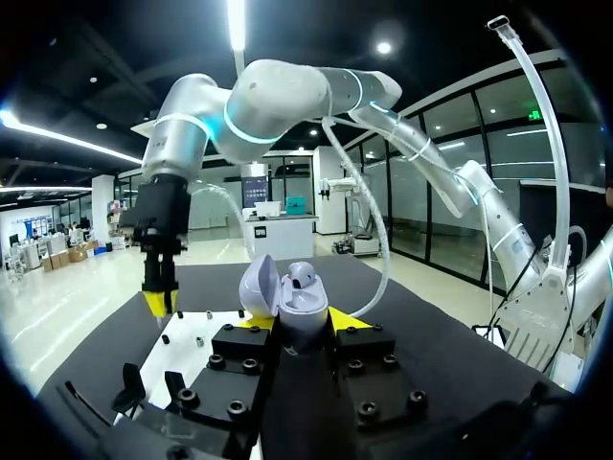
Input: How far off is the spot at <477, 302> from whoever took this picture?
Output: 128 cm
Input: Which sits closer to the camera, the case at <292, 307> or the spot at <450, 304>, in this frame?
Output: the case at <292, 307>
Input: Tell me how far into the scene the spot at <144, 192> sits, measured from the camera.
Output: 20 cm
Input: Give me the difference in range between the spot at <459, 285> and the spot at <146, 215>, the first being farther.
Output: 151 cm
